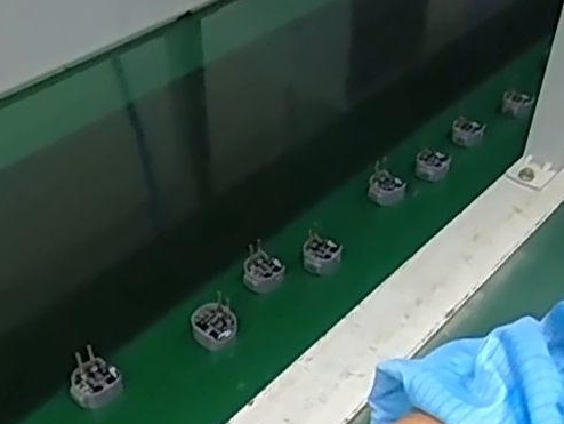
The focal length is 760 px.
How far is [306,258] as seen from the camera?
20.88 inches

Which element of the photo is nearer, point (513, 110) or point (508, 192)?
point (508, 192)

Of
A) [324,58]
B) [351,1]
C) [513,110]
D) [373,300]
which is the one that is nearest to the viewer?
[373,300]

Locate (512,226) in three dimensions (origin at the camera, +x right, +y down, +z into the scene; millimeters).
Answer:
(164, 11, 544)

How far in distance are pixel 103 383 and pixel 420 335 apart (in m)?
0.196

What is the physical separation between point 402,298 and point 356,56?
0.874m

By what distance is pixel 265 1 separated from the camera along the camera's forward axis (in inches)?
46.01

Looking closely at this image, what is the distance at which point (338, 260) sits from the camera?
527 mm

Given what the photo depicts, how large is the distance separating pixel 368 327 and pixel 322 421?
0.239 ft

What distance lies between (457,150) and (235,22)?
0.695 meters

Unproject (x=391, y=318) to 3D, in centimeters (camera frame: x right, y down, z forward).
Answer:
(6.9, 6.7, 48.3)

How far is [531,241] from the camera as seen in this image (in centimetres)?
53.4

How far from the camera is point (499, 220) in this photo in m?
0.545

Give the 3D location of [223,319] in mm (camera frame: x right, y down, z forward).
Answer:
(-37, 68, 481)

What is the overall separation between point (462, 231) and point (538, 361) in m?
0.216

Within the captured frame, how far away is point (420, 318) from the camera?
1.591 ft

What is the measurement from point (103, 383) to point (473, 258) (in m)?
0.258

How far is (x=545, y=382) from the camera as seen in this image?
31.9 cm

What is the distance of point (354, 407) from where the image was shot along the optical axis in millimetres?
432

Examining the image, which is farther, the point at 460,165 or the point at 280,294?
the point at 460,165

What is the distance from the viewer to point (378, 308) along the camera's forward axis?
486 mm

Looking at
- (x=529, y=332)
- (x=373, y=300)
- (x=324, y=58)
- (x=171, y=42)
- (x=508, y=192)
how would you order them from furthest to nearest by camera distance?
(x=324, y=58), (x=171, y=42), (x=508, y=192), (x=373, y=300), (x=529, y=332)

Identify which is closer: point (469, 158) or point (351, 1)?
point (469, 158)
